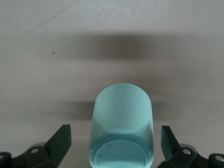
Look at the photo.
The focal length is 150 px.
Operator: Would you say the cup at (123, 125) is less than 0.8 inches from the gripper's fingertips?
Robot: No.
